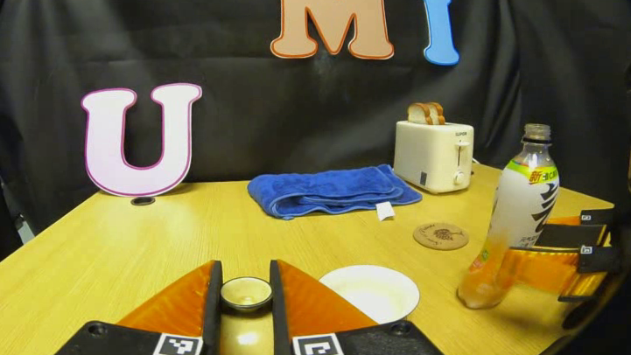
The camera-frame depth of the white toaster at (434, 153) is 25.6 inches.
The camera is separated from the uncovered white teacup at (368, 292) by 9.4 inches.
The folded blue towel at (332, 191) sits 24.0 inches from the camera.
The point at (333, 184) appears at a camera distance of 25.6 inches.
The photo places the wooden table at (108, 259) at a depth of 11.3 inches.
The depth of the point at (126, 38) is 20.3 inches.
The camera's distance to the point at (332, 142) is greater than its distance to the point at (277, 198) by 11.6 inches.
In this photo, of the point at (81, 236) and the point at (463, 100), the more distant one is the point at (463, 100).
